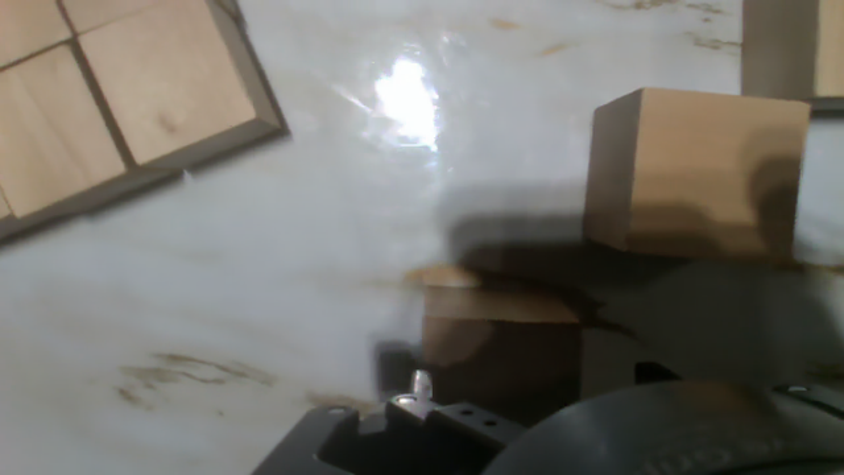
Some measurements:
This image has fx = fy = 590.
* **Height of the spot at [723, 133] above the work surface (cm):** 5.8
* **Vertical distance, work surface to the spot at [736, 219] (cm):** 5.8
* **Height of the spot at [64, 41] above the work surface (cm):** 4.9
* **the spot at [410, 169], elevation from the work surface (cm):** 0.0
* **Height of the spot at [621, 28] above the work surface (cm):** 0.0
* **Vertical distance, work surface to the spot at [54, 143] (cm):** 4.9
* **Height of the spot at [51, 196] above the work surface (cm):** 4.9
